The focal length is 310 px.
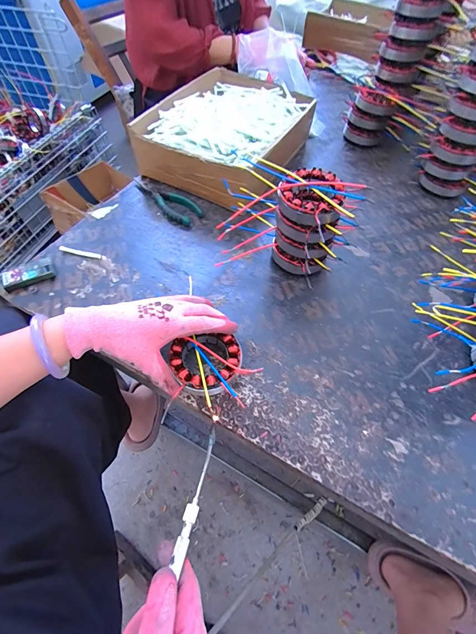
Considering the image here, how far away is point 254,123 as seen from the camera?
0.560m

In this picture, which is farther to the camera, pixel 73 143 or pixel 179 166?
pixel 73 143

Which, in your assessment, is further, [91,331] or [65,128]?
[65,128]

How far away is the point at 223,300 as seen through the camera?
17.81 inches

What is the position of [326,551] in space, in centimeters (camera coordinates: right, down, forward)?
(21.2, 56.0, 73.8)

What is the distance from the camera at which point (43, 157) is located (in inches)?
41.40

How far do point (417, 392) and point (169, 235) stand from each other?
0.430 m

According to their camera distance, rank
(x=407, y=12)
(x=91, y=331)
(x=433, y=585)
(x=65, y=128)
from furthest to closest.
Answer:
(x=65, y=128) → (x=407, y=12) → (x=433, y=585) → (x=91, y=331)

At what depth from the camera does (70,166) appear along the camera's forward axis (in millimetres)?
1173

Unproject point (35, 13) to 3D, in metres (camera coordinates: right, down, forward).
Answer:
(-0.648, -0.970, 0.987)

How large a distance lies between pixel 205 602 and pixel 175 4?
4.474ft

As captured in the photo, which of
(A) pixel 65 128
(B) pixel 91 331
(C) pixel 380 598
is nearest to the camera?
(B) pixel 91 331

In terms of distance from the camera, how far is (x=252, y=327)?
42.9 centimetres

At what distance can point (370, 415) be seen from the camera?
368 mm

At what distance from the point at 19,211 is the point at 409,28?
1139mm

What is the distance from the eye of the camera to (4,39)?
3.496 ft

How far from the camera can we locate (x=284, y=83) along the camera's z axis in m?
0.652

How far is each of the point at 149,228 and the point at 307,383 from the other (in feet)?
1.171

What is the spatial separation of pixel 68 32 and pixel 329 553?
1706 mm

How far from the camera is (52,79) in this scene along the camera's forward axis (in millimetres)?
1191

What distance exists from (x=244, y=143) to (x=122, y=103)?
68.7 centimetres

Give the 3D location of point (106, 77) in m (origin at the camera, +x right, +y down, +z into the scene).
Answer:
(-0.425, -0.774, 1.000)

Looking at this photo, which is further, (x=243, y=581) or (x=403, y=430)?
(x=243, y=581)
